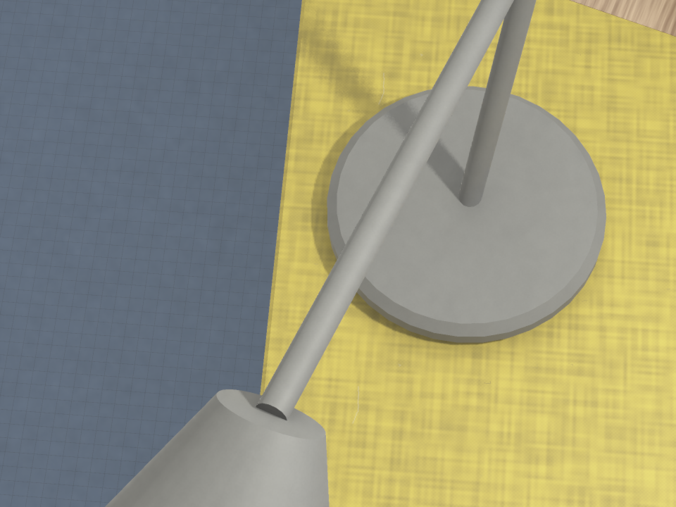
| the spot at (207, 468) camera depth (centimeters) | 56 |
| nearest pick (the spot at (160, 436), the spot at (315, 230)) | spot at (315, 230) |
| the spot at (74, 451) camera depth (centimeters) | 154 |
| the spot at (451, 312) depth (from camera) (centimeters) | 83 |
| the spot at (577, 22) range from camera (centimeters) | 92 |
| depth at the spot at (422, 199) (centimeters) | 86 |
